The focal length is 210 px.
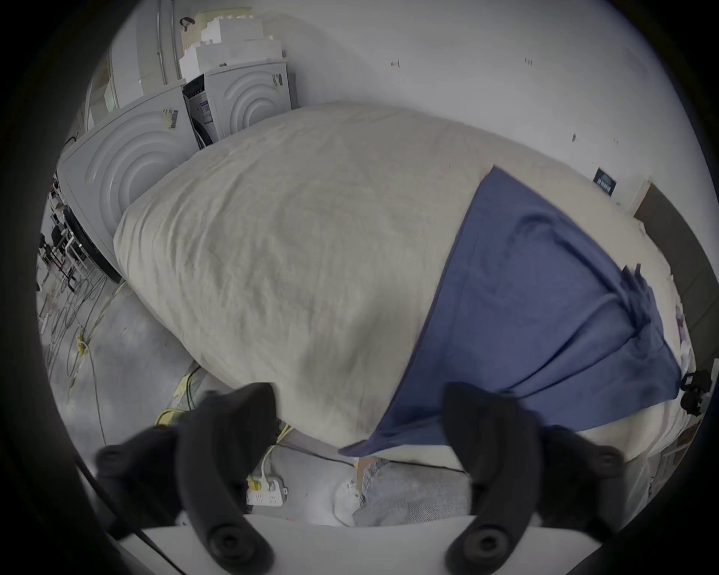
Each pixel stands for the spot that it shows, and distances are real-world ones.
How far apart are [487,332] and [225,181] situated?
18.48 inches

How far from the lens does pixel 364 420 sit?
0.454 feet

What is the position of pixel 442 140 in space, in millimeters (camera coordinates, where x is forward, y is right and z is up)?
(430, 209, 375)

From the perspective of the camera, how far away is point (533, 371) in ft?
0.455

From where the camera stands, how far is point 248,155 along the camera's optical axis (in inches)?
15.45

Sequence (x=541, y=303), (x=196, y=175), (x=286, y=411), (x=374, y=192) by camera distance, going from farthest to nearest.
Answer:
(x=196, y=175)
(x=374, y=192)
(x=541, y=303)
(x=286, y=411)

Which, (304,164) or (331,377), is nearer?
(331,377)

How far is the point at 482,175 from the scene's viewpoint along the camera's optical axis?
1.063ft

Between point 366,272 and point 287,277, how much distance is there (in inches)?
2.93

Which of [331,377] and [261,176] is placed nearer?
[331,377]

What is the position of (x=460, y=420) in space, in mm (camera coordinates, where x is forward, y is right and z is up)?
(76, 45, -60)

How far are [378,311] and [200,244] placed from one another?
0.812 ft

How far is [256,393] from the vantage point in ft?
0.268

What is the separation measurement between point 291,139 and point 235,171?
0.591 ft

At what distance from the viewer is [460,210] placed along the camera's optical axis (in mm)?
255

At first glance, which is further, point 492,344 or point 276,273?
point 276,273

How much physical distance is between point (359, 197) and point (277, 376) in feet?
0.757

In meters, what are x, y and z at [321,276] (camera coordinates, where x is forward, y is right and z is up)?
(0.194, -0.036, 0.011)

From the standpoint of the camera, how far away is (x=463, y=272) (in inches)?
7.78

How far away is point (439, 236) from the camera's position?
0.226 meters

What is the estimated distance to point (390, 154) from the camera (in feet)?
1.157

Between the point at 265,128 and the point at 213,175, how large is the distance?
1.187 ft

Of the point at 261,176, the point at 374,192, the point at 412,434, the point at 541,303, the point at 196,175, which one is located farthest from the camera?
the point at 196,175
